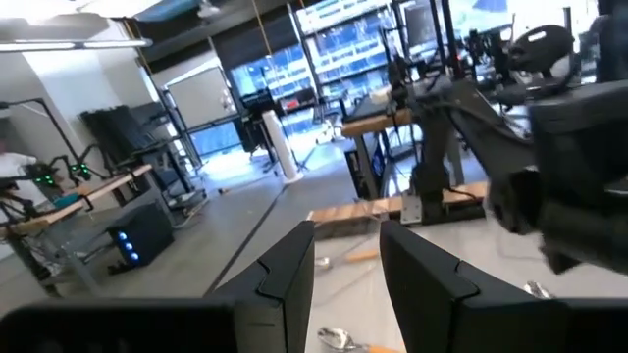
How far is the spot at pixel <139, 112> away from the spot at pixel <111, 252>?
A: 1.65 m B: 3.27 m
A
How far is the spot at pixel <134, 258> away from the spot at pixel <112, 257>?
A: 0.30 m B: 0.46 m C: 0.69 m D: 1.05 m
B
How far is the spot at pixel <179, 81> away from the spot at pixel <26, 89>?
A: 3.82 m B: 15.27 m C: 7.64 m D: 1.91 m
D
Seen from the camera, which is farther off, the spot at pixel <26, 89> or the spot at pixel <213, 286>?
A: the spot at pixel <213, 286> B: the spot at pixel <26, 89>
B
Which one is less deep in the scene, the spot at pixel <112, 257> or the spot at pixel <179, 81>?
A: the spot at pixel <179, 81> B: the spot at pixel <112, 257>
B
